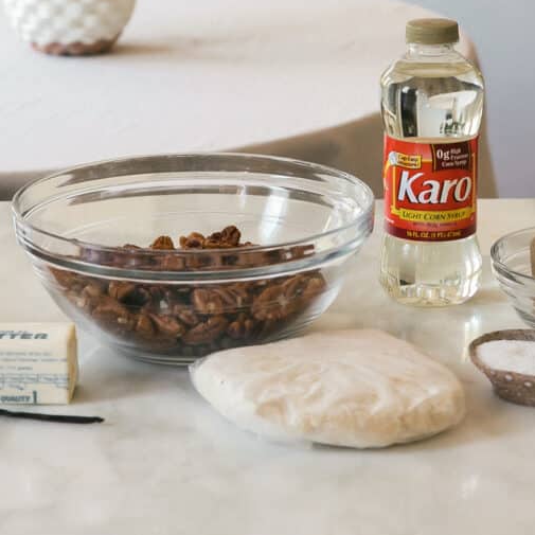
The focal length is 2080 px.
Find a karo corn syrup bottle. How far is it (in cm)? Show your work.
Location: (430, 167)
Endpoints: (430, 302), (432, 18)
Span in pixels = √((432 − 430)² + (302 − 18)²) = 284 px
Actual span ≈ 20.1 cm
Distance from the camera = focal length × actual span / span in pixels = 2080 × 20.1 / 284 = 147.2 cm
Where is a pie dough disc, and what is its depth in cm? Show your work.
Location: (334, 389)
Endpoints: (193, 382), (462, 395)
Span in pixels = √((462 − 193)² + (395 − 382)²) = 269 px
Actual span ≈ 16.0 cm
Distance from the camera = focal length × actual span / span in pixels = 2080 × 16.0 / 269 = 123.7 cm
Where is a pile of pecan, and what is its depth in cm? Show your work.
Location: (193, 303)
Endpoints: (65, 295), (323, 290)
Span in pixels = √((323 − 65)² + (295 − 290)²) = 258 px
Actual span ≈ 16.2 cm
Distance from the camera = focal length × actual span / span in pixels = 2080 × 16.2 / 258 = 130.6 cm
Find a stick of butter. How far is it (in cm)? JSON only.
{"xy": [5, 363], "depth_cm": 127.3}
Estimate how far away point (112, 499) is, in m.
1.164
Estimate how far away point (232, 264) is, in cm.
128.7
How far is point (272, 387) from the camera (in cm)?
123.2
